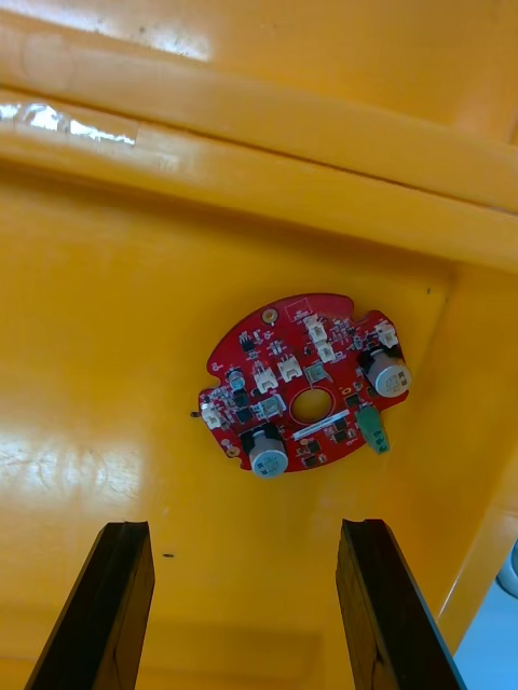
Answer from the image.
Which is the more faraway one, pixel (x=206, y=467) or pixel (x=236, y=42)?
pixel (x=206, y=467)
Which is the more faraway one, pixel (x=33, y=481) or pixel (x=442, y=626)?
pixel (x=33, y=481)
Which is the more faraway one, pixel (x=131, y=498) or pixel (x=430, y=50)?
pixel (x=131, y=498)
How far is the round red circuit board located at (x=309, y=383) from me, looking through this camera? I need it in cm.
18
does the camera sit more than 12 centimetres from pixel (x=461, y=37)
yes
